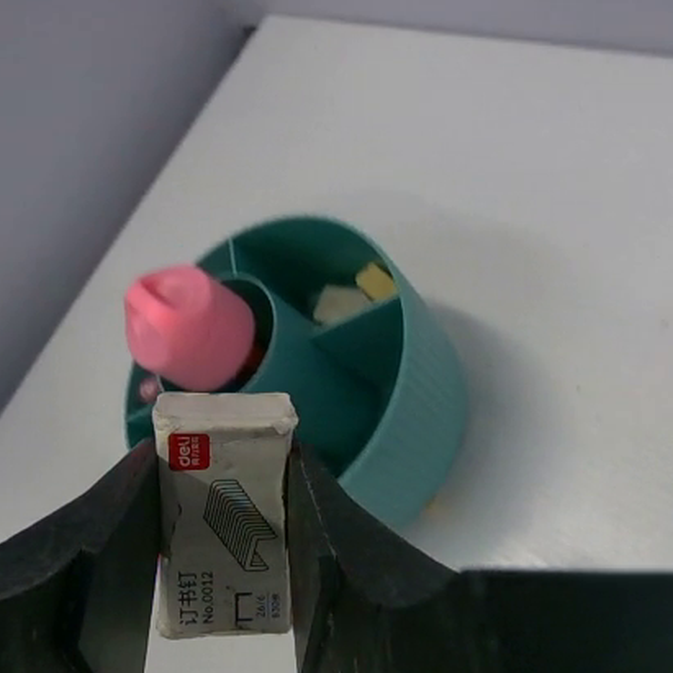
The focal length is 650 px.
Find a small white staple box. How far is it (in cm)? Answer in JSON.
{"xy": [223, 444], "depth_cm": 12.5}
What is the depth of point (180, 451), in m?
0.125
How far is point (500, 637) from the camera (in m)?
0.032
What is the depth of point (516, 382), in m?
0.304
